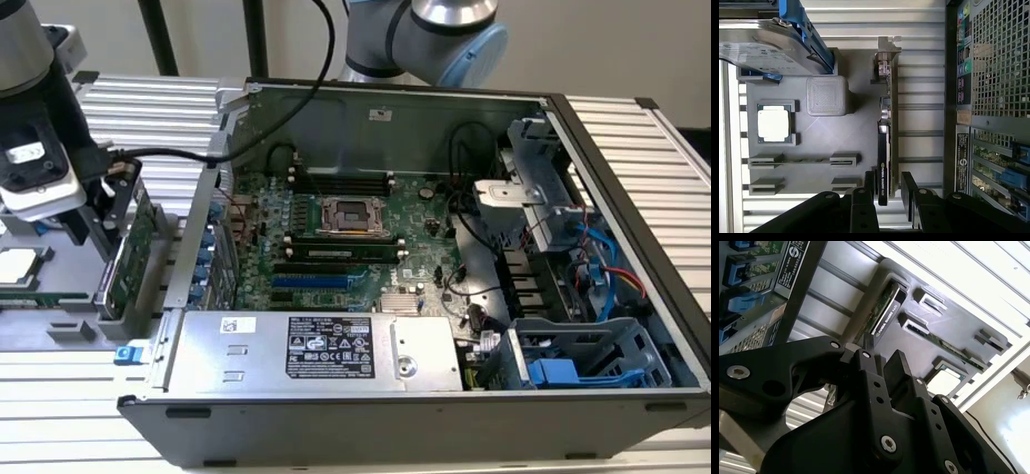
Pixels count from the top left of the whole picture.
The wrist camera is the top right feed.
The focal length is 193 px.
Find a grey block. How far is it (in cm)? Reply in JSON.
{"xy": [826, 95], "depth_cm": 13.6}
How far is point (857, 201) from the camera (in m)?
0.100
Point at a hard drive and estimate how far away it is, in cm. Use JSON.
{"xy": [767, 46], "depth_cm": 15.8}
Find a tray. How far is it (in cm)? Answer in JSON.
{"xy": [850, 140], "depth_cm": 27.7}
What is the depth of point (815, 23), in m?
0.276
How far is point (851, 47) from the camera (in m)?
0.276
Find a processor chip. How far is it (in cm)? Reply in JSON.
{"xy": [774, 123], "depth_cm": 26.0}
